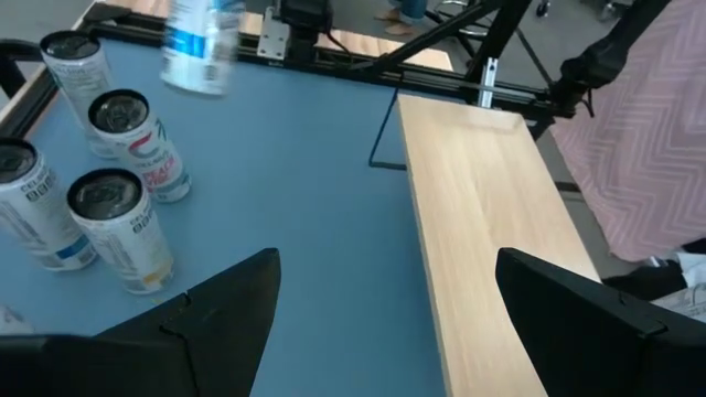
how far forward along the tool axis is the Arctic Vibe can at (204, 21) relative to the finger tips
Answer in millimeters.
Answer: Approximately 268 millimeters.
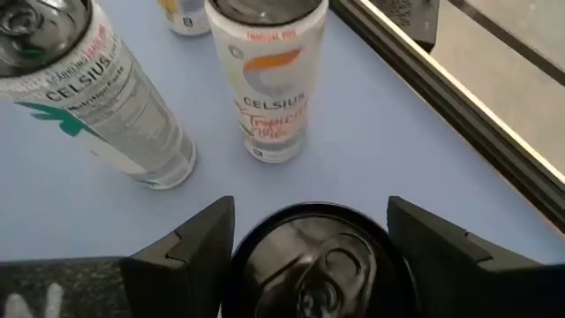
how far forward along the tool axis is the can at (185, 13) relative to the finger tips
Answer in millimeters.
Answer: Approximately 212 millimeters.
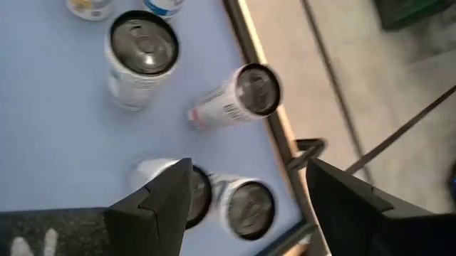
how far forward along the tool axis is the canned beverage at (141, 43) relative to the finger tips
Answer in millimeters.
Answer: Approximately 104 millimeters.
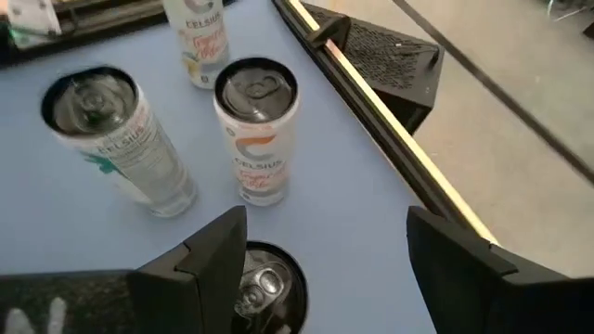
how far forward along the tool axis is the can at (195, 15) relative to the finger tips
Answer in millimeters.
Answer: Approximately 223 millimeters.
